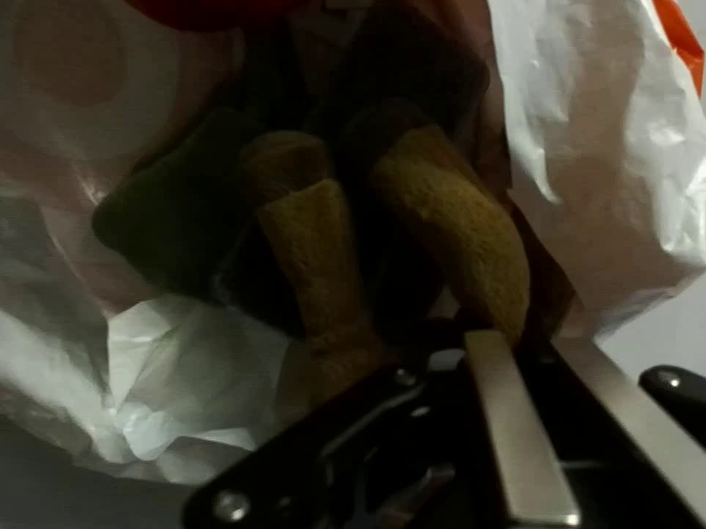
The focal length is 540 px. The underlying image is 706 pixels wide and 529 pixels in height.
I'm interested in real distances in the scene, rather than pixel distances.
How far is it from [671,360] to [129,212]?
10.41 inches

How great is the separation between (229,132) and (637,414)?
165 mm

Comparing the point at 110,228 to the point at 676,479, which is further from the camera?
the point at 110,228

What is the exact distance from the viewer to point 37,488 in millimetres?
328

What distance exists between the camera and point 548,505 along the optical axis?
0.069m

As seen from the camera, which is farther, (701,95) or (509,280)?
(701,95)

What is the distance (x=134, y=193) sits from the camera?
0.685 feet

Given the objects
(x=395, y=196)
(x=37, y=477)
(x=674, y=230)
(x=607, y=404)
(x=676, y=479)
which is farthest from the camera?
(x=37, y=477)

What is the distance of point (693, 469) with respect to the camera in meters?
0.078

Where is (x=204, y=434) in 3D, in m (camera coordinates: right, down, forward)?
(-0.059, 0.068, 0.221)

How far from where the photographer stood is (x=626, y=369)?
0.888ft

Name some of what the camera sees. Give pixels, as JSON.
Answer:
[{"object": "radish", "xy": [220, 9]}]

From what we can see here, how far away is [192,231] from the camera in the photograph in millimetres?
207

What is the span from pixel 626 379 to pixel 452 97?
11.2 cm

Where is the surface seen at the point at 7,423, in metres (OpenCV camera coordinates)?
(-0.186, 0.087, 0.311)

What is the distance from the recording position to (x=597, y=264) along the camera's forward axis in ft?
0.453

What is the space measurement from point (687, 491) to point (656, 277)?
0.232 ft

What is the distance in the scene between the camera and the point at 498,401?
0.330ft
